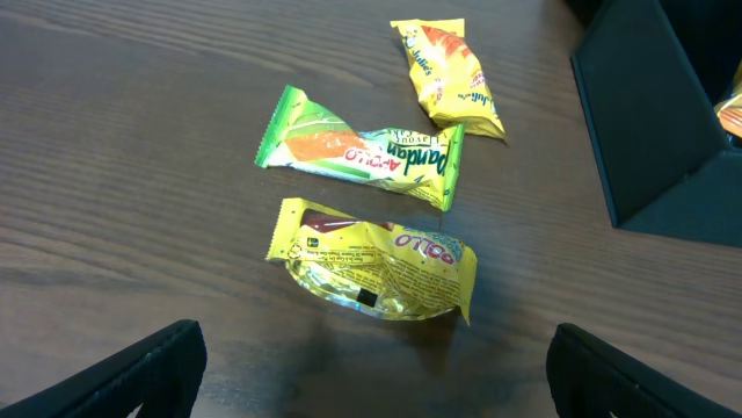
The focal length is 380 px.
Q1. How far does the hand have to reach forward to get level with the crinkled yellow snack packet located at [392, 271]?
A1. about 8.2 cm

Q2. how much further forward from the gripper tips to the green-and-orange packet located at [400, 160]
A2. about 14.3 cm

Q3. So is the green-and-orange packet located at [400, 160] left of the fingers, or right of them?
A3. right

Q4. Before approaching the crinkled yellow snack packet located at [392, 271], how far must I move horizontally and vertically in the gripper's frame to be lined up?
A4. right 1.0 cm, down 3.6 cm

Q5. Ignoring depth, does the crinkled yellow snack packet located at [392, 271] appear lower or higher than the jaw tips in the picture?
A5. higher

